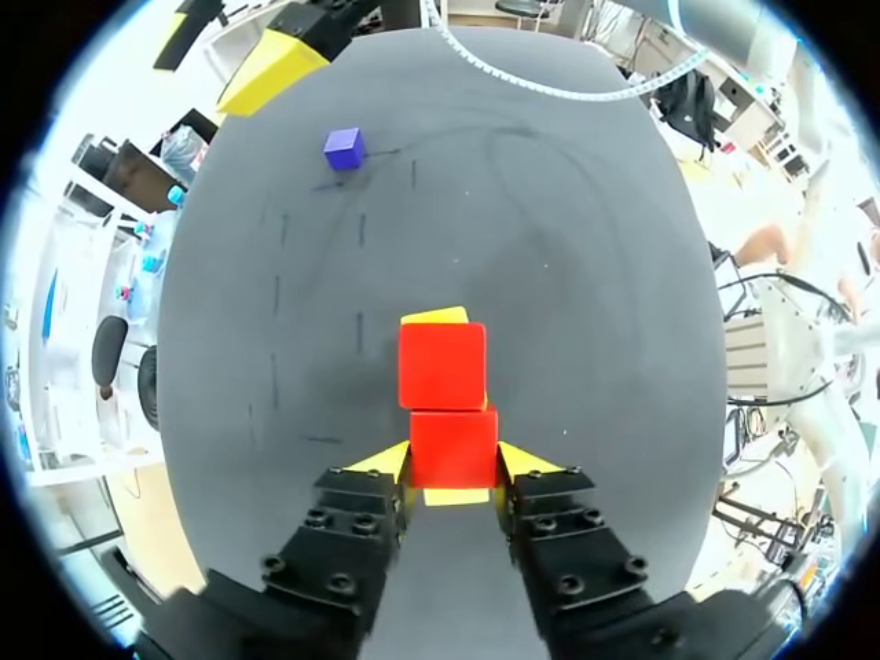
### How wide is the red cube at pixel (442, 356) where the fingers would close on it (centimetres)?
2.9 cm.

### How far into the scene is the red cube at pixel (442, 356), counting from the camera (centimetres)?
9.7 cm.

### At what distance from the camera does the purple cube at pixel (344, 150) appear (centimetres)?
21.4 cm.

